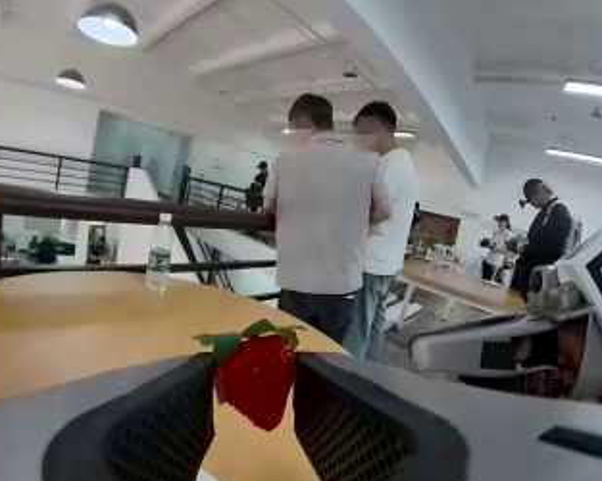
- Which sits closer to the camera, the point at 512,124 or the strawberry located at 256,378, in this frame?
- The strawberry located at 256,378
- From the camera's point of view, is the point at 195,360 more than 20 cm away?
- No
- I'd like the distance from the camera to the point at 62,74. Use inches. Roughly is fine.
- 128 in
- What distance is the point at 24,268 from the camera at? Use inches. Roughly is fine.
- 23 in
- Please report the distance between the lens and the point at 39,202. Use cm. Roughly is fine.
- 58 cm
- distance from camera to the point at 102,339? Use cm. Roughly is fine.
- 48 cm
